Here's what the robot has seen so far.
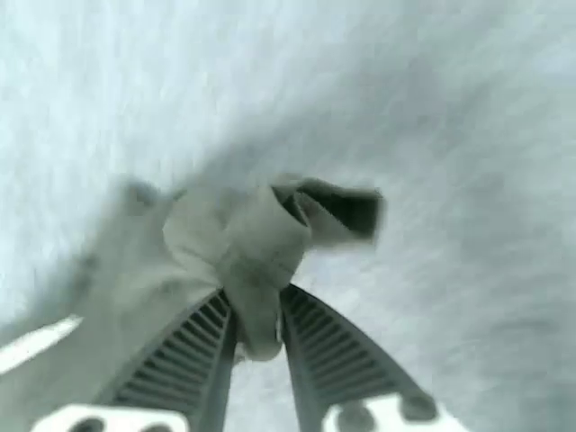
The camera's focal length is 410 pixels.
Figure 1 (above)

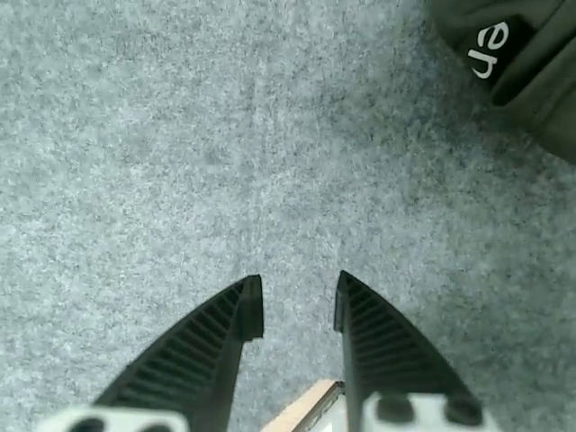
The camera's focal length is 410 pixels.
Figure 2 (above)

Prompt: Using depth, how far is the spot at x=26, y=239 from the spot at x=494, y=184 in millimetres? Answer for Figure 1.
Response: 266

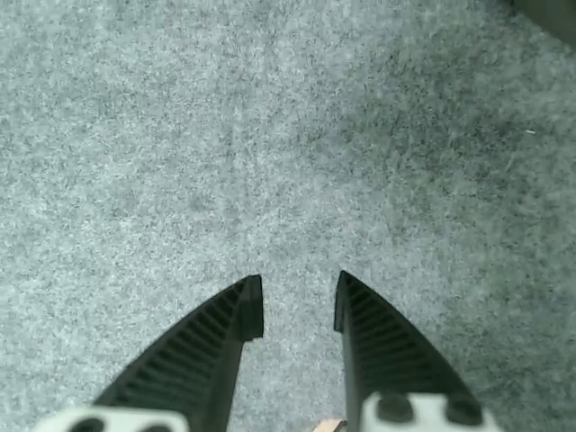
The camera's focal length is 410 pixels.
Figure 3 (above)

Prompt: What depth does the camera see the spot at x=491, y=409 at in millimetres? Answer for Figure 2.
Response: 212

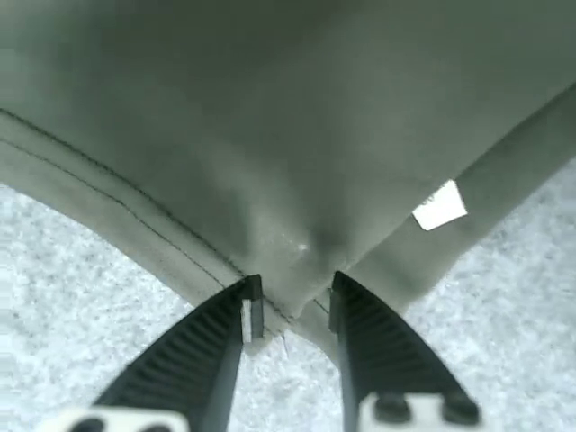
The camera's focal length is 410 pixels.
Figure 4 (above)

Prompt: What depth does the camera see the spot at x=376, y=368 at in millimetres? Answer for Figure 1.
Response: 90

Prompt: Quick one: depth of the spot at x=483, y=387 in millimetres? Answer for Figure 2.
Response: 211

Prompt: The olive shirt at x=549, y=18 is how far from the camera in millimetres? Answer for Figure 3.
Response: 173

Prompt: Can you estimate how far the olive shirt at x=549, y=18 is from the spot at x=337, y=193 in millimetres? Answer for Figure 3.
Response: 116

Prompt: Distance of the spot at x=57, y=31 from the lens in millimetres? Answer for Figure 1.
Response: 223

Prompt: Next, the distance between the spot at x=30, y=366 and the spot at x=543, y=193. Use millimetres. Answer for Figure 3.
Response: 277

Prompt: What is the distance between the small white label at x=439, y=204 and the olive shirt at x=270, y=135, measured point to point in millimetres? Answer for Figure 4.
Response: 57

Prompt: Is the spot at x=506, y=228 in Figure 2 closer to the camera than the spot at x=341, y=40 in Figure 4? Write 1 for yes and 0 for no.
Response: 0

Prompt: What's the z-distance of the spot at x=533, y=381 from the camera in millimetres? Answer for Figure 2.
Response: 209

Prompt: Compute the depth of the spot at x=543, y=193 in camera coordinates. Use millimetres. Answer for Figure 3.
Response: 185

